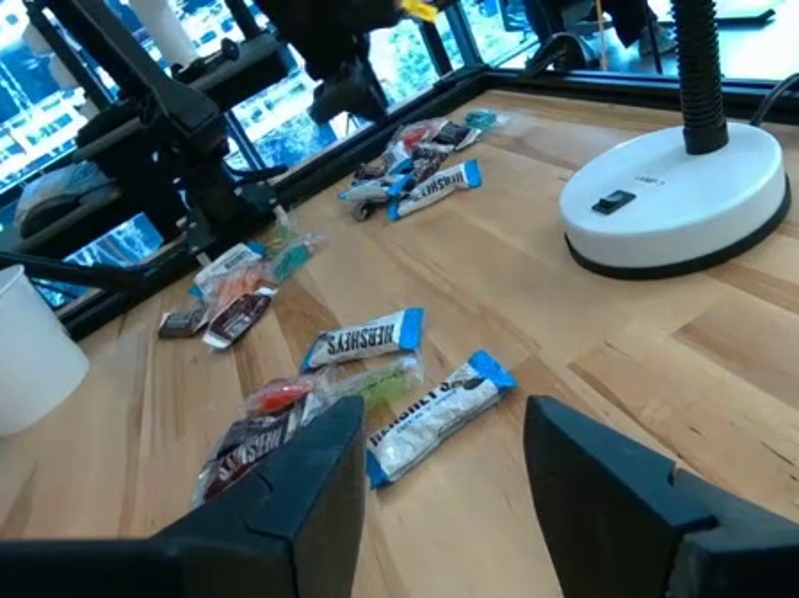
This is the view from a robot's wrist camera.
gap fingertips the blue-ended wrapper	28.1 cm
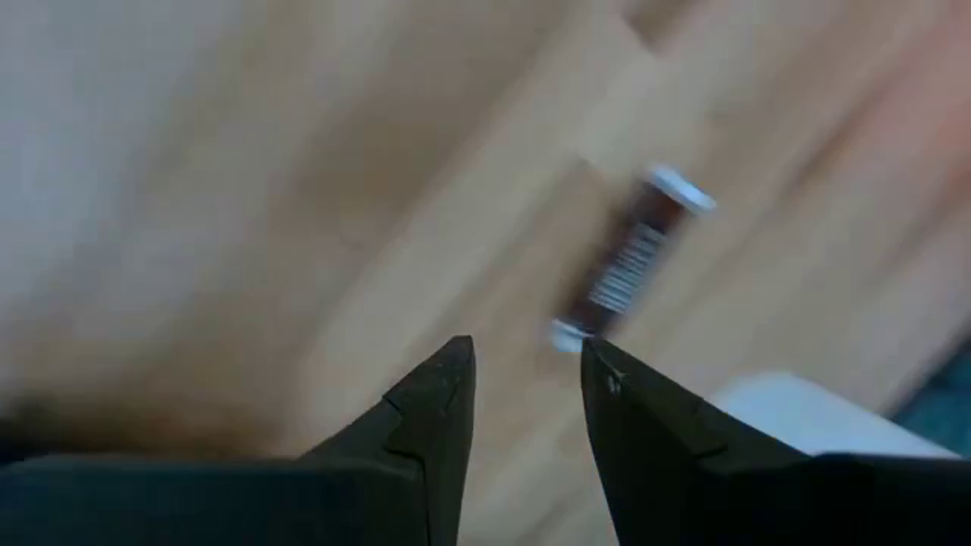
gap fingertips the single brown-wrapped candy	10.5 cm
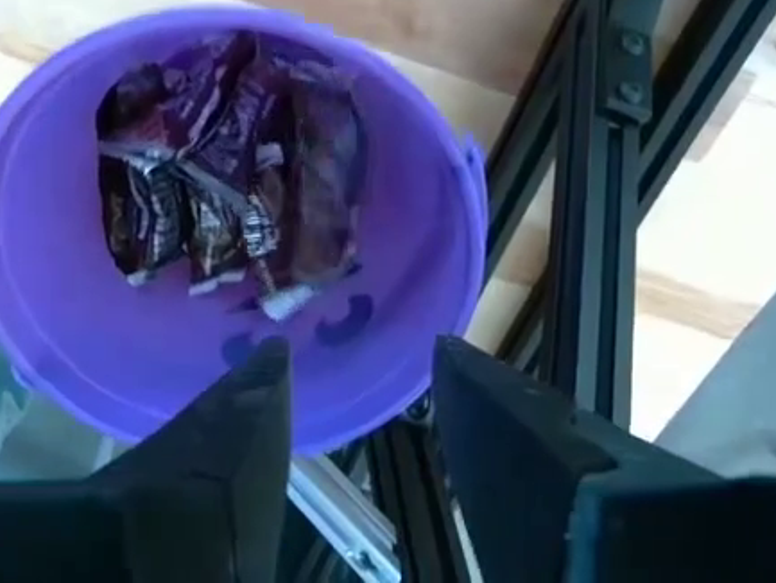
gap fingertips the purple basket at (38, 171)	12.4 cm
